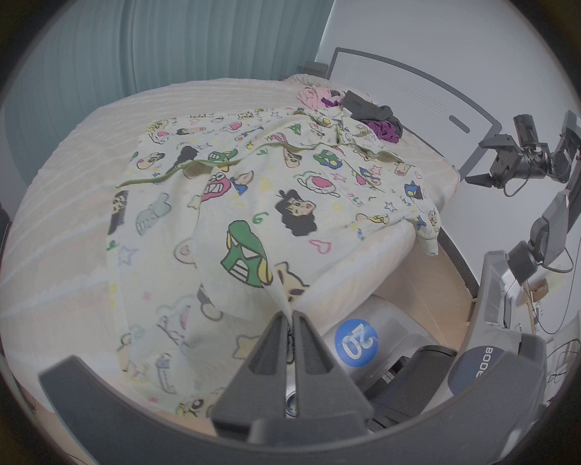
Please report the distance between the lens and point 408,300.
Close to 59.5 centimeters.
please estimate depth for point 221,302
The depth is 9.8 centimeters.
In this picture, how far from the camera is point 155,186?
I'd estimate 14.6 centimeters.
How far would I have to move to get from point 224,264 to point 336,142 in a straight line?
Approximately 33.6 centimeters.
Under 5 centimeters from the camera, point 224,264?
No
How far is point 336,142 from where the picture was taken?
Estimated at 31.0 centimeters.
